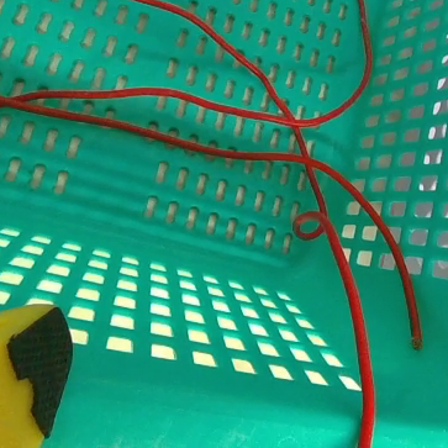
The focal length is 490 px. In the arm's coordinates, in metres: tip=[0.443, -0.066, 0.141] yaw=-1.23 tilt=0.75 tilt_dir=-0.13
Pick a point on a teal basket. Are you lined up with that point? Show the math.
Teal basket: pixel (210, 321)
Spot straight below the gripper: (210, 297)
Error right in the image ≈ -0.003 m
Error up in the image ≈ -0.006 m
Image right, in the arm's axes = (cos(yaw), sin(yaw)) = (cos(-1.23), sin(-1.23)) = (0.334, -0.942)
Image up, in the arm's axes = (-sin(yaw), cos(yaw)) = (0.942, 0.334)
Move = error right × image right + error up × image up = -0.003 × (0.334, -0.942) + (-0.006) × (0.942, 0.334) = (-0.007, 0.001) m
Goal = tip + move = (0.443, -0.066) + (-0.007, 0.001) = (0.436, -0.065) m
Distance to move = √((-0.007)² + 0.001²) = 0.007 m
Lined up (within 0.02 m)? 0.007 < 0.02, so yes
